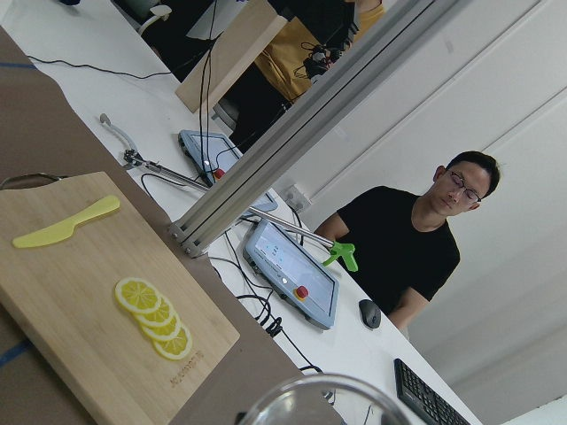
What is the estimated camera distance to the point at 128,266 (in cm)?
54.3

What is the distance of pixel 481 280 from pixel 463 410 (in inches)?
52.95

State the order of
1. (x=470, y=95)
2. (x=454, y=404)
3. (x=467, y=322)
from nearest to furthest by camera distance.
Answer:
(x=454, y=404) < (x=470, y=95) < (x=467, y=322)

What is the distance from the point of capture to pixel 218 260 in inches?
35.48

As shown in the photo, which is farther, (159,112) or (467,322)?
(467,322)

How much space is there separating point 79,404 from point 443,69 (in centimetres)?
229.9

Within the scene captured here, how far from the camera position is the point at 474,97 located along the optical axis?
2.205 metres

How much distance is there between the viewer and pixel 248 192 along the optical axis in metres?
0.605

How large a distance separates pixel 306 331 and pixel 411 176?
1676 mm

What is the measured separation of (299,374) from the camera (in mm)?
683

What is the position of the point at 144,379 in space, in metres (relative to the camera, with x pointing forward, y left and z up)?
(0.457, 0.156, -0.188)

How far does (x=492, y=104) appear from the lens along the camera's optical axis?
7.183 ft

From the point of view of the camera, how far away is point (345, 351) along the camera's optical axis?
103.4cm

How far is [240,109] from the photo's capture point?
163.7cm

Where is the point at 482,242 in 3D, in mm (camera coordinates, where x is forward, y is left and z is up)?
(2425, -1171, -184)

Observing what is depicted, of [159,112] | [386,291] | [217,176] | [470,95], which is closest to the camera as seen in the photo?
[217,176]

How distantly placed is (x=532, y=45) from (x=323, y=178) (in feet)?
4.239

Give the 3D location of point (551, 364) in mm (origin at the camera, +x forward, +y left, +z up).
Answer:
(1985, -1300, -747)

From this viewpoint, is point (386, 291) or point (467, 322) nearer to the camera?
point (386, 291)

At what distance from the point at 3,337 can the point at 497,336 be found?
255.6 centimetres

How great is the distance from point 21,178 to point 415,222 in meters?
1.324

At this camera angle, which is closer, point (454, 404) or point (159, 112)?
point (159, 112)

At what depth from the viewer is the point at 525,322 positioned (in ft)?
7.536
